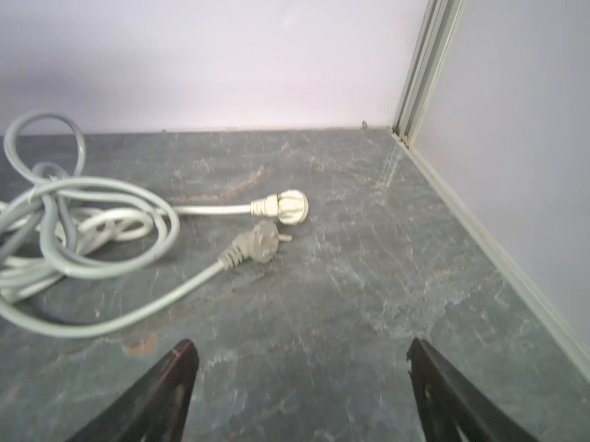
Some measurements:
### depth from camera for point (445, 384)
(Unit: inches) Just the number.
3.0

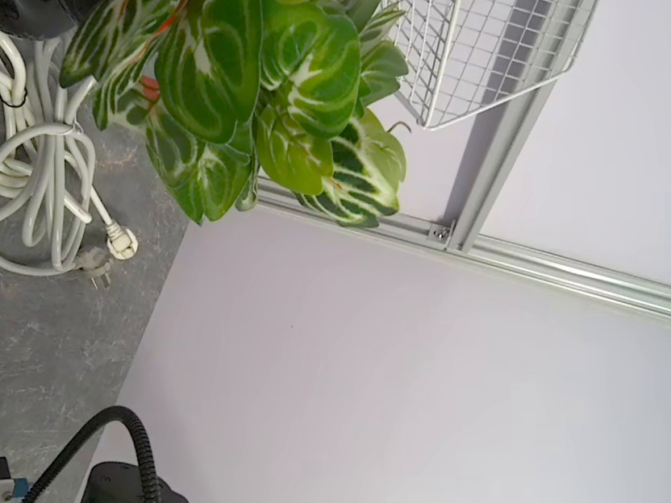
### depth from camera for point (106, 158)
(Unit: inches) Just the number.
21.2

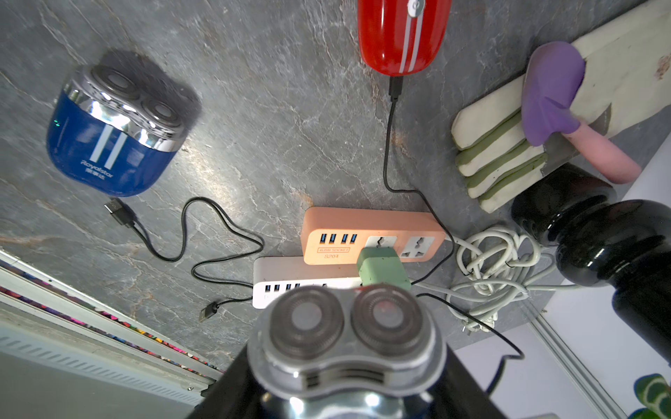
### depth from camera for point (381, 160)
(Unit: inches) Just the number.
8.8

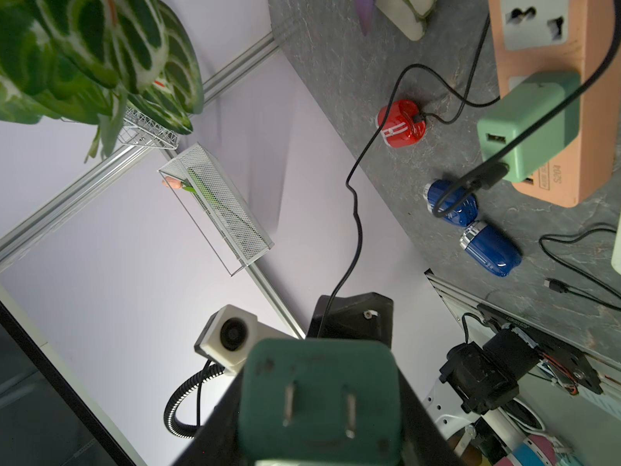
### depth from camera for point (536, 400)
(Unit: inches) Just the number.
23.1

